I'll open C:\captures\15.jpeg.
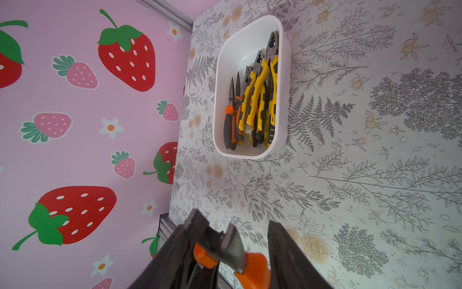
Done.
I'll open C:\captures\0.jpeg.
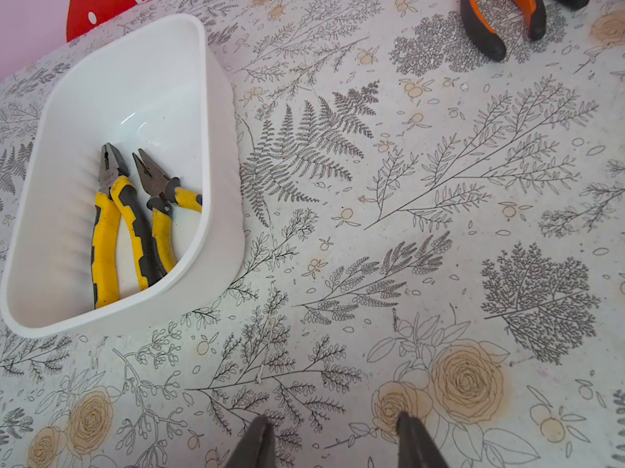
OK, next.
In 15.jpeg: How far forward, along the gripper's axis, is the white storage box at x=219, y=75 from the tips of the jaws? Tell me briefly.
Around 33.8 centimeters to go.

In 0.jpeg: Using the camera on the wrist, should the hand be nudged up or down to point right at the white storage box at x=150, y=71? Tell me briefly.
Direction: up.

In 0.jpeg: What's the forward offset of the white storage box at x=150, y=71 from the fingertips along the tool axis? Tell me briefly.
About 30.4 centimeters, forward only.

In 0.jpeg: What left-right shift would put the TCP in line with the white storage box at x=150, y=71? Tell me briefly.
It comes to 18.2 centimeters left.

